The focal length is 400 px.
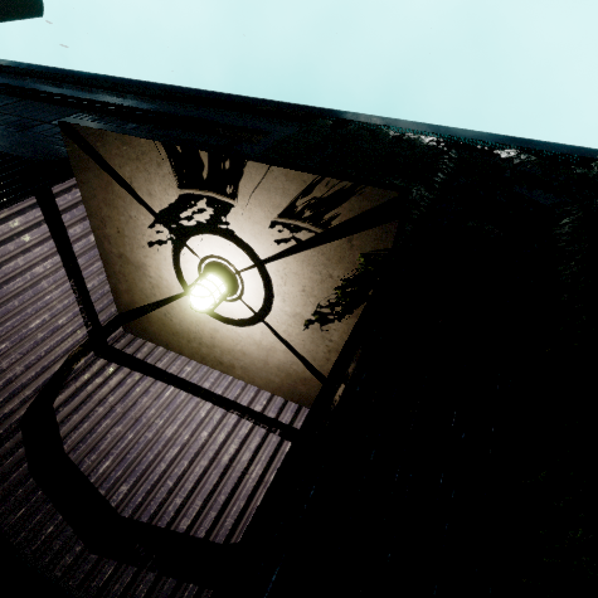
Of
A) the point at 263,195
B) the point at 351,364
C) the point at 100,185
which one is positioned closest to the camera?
the point at 351,364

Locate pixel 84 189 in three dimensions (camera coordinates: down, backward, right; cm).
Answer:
(-104, -378, -206)

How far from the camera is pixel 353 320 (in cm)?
332

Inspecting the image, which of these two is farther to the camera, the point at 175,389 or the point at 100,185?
the point at 175,389

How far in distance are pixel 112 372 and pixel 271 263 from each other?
98.0 inches

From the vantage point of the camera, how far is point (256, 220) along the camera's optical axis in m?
3.16

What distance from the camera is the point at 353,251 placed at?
2964 millimetres

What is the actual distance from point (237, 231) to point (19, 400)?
284cm

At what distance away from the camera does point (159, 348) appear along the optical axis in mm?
4796

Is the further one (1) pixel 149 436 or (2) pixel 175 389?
(2) pixel 175 389

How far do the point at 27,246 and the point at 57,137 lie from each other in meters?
2.24

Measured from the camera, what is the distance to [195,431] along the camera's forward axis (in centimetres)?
394

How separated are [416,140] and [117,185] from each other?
127 inches

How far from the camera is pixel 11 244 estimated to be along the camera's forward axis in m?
3.32

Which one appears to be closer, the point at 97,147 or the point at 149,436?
the point at 97,147

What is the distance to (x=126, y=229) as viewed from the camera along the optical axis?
12.6 ft

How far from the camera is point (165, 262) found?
3886 mm

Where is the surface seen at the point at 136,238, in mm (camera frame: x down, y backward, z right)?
(-583, -3865, -1601)

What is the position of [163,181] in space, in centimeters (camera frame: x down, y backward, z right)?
(-96, -333, -114)

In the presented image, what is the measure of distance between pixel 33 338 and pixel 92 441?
117 cm

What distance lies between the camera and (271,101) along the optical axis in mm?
5497

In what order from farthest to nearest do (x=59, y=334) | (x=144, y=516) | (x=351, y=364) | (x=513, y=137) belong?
1. (x=513, y=137)
2. (x=59, y=334)
3. (x=144, y=516)
4. (x=351, y=364)

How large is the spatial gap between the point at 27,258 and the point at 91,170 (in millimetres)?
986
